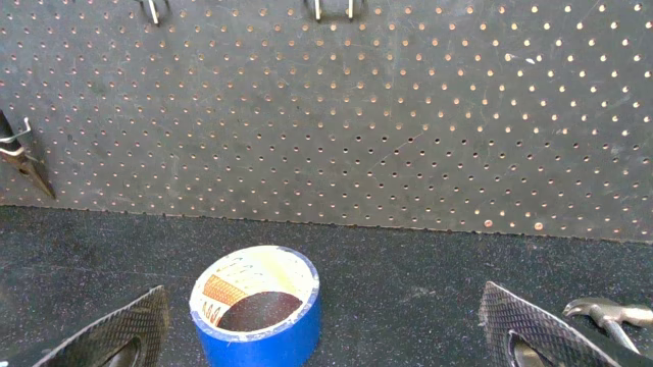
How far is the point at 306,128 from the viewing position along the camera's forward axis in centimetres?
33.6

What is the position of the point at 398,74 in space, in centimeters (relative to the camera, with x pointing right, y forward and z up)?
(6.7, 30.2, 10.1)

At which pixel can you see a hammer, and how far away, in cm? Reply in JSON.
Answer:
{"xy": [607, 315], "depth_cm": 25.8}

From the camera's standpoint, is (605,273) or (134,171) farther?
(134,171)

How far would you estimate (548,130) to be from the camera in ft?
1.01

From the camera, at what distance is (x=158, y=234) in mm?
372

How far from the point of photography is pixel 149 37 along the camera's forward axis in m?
0.32

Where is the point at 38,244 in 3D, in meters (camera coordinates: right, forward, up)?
(-0.314, 0.364, -0.063)

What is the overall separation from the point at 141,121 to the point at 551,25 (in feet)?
1.30

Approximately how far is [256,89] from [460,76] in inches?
7.46

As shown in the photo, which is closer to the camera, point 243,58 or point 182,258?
point 243,58

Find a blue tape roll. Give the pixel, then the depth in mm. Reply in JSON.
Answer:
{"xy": [256, 308], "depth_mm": 282}

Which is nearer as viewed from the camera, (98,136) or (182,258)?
(182,258)

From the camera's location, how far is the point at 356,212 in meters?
0.37

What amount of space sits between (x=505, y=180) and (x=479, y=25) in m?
0.15

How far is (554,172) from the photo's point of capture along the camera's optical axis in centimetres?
32.4

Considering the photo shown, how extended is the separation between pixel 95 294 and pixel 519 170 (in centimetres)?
41.7

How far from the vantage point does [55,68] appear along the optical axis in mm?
343

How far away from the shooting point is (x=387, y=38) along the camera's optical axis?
290mm
